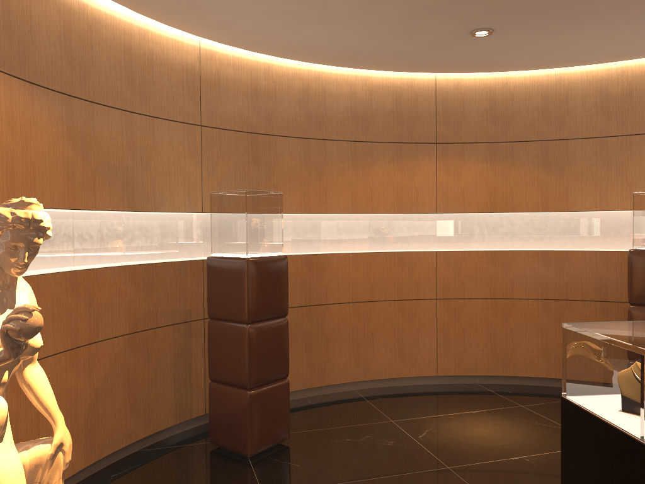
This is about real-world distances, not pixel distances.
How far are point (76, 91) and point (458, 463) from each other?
12.2 feet

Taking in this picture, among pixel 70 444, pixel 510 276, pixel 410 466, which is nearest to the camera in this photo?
pixel 70 444

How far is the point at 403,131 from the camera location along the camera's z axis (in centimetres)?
590

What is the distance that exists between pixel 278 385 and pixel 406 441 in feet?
3.71

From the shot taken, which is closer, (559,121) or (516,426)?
(516,426)

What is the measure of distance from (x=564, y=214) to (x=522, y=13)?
2374mm

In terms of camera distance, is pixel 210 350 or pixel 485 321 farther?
pixel 485 321

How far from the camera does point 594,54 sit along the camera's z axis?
5.24 metres

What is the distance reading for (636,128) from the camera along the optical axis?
551 centimetres

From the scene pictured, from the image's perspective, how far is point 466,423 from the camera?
487 cm

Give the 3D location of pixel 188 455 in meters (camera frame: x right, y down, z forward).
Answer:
(-1.01, 1.62, 4.23)

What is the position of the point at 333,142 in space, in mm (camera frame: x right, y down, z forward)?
(112, -1006, 5664)

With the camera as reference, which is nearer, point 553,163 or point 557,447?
point 557,447

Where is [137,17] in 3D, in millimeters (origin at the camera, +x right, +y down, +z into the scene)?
(-1406, -1703, 4249)

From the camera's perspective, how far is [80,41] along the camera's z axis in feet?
12.3

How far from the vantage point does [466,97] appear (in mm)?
5940

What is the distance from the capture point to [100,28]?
3.92 meters

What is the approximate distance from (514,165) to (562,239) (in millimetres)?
911

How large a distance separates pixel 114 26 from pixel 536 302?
4.74 metres

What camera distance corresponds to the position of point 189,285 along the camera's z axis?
15.5 ft

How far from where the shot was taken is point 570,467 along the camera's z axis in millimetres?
2762

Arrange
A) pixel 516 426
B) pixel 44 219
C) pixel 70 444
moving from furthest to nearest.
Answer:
pixel 516 426 > pixel 70 444 > pixel 44 219

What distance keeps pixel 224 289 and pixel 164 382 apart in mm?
985
